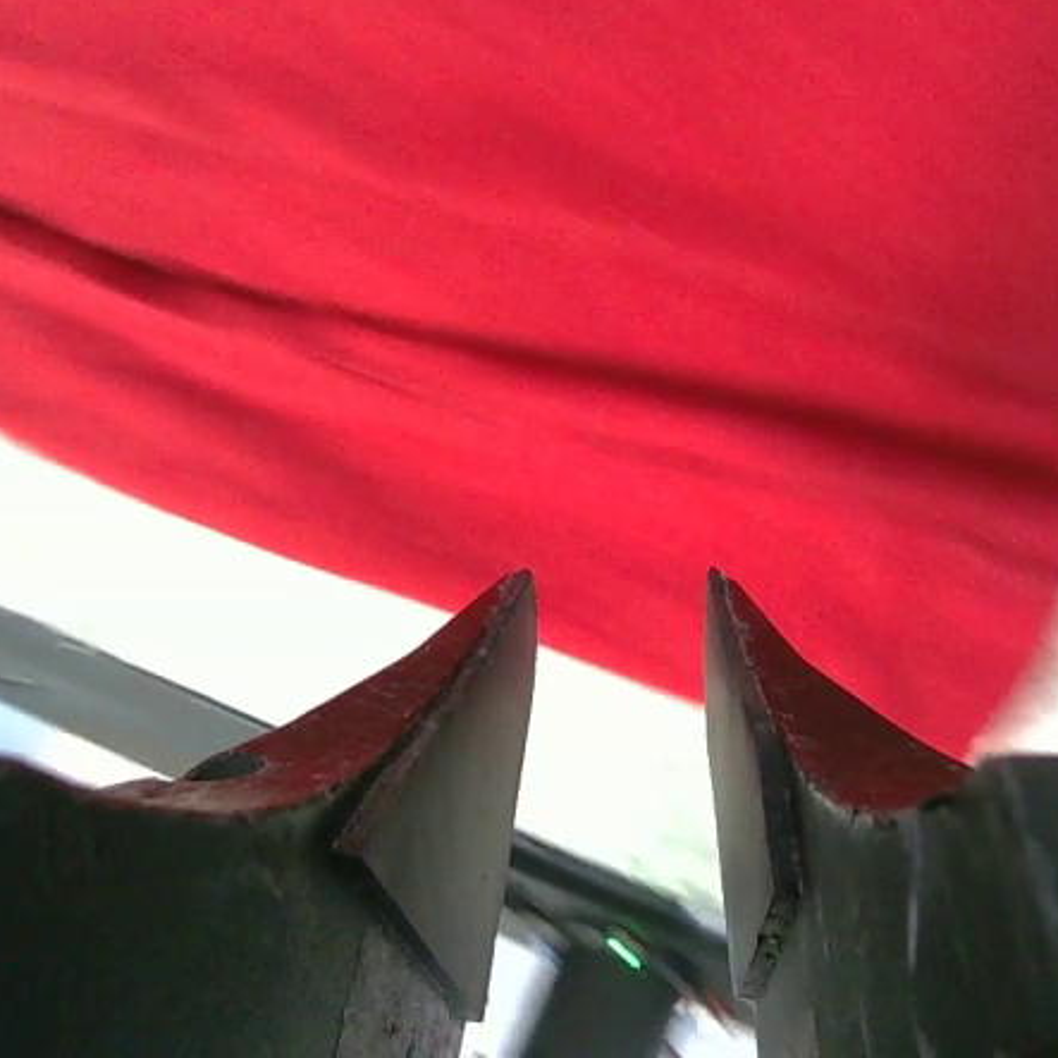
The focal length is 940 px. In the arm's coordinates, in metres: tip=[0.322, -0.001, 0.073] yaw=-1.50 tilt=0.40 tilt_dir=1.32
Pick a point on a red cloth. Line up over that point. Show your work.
Red cloth: pixel (583, 199)
Where the gripper would land: (735, 386)
Gap right in the image ~ -0.032 m
Gap up in the image ~ 0.034 m
Image right, in the arm's axes = (cos(yaw), sin(yaw)) = (cos(-1.50), sin(-1.50)) = (0.071, -0.997)
Image up, in the arm's axes = (-sin(yaw), cos(yaw)) = (0.997, 0.071)
Move = gap right * image right + gap up * image up = -0.032 * (0.071, -0.997) + 0.034 * (0.997, 0.071) = (0.032, 0.034) m
New position = tip + move = (0.322, -0.001) + (0.032, 0.034) = (0.354, 0.033) m
Length of the move = sqrt(0.032**2 + 0.034**2) = 0.047 m
Lined up before the move (within 0.02 m)? 0.047 >= 0.02, so no
